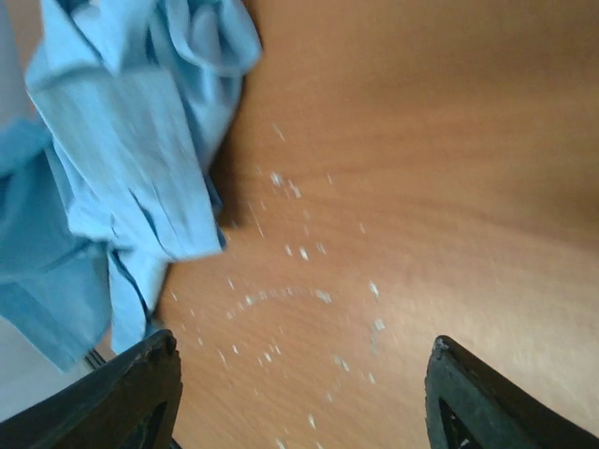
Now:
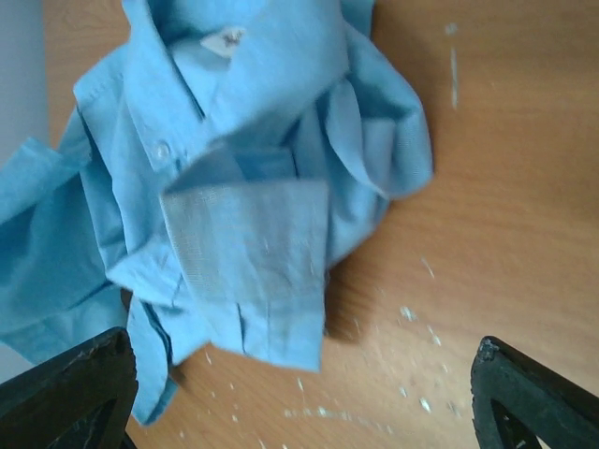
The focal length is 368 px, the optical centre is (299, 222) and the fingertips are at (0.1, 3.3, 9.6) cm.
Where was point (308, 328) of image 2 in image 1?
[200, 209]
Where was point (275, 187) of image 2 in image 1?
[126, 79]
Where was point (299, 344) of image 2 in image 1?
[198, 227]
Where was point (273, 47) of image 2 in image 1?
out of view
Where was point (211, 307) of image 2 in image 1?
[111, 199]
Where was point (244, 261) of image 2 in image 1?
[120, 147]
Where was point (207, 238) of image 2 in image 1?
[84, 130]
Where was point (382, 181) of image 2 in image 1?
[213, 61]
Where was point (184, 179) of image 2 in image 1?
[53, 83]
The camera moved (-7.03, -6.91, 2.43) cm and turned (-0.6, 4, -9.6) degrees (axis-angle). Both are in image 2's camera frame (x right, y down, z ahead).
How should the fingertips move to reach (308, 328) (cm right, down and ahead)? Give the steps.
In image 1: (200, 209)
Lens distortion: small
With the camera's turn undone = (200, 209) rotated by (0.6, -4, 9.6) degrees = (176, 186)
Shift in y = 186 - 328 = -142 px
Pixels from centre = 186 - 222 = -36 px
Depth = (focal length · move down - pixels from centre · move ahead) / shift = (368 · (-6.91) - (-36) · 2.43) / (-142) = (-2542.88 - (-87.48)) / (-142) = -2455.4 / (-142) = 17.3 cm
Right of the camera = (x - centre x) · depth / focal length = (308 - 299) · 17.3 / 368 = 0.4 cm
Down from the camera = (y - centre y) · depth / focal length = (328 - 222) · 17.3 / 368 = 5.0 cm
Offset = (right, down, depth) - fingertips = (0.4, 5.0, 17.3) - (0.1, 3.3, 9.6) = (0.3, 1.7, 7.7) cm
Would the fingertips close on that exact spot? no
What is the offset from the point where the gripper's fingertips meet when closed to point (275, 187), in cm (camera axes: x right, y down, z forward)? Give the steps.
In image 1: (126, 79)
Lens distortion: small
With the camera's turn undone = (126, 79) rotated by (0.6, -4, 9.6) degrees = (121, 39)
Shift in x = 121 - 275 = -154 px
Pixels from centre = 121 - 299 = -178 px
Depth = (focal length · move right - pixels from centre · move ahead) / shift = (368 · (-7.03) - (-178) · 2.43) / (-154) = (-2587.04 - (-432.54)) / (-154) = -2154.5 / (-154) = 14.0 cm
Right of the camera = (x - centre x) · depth / focal length = (275 - 299) · 14.0 / 368 = -0.9 cm
Down from the camera = (y - centre y) · depth / focal length = (187 - 222) · 14.0 / 368 = -1.3 cm
Offset = (right, down, depth) - fingertips = (-0.9, -1.3, 14.0) - (0.1, 3.3, 9.6) = (-1.0, -4.6, 4.4) cm
Would the fingertips close on that exact spot? no
